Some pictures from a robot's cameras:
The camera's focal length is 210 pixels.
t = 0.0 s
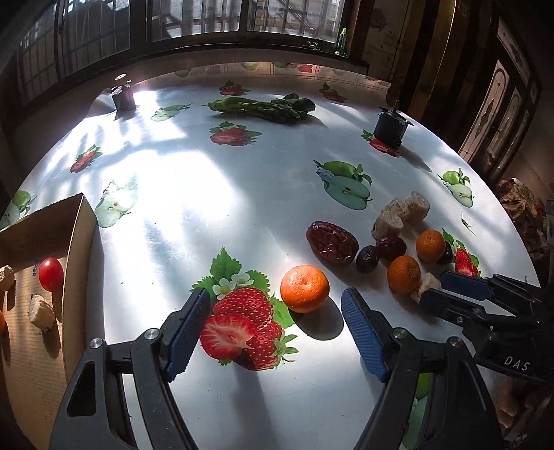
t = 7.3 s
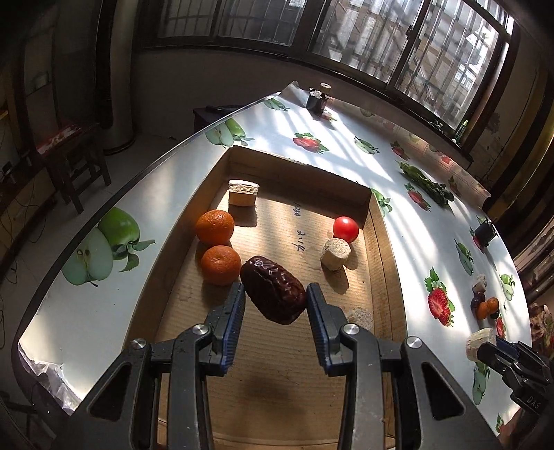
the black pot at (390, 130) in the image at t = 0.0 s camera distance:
31.8 centimetres
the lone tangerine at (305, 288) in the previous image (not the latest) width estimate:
3.2 centimetres
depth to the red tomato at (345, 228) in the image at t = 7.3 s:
22.4 centimetres
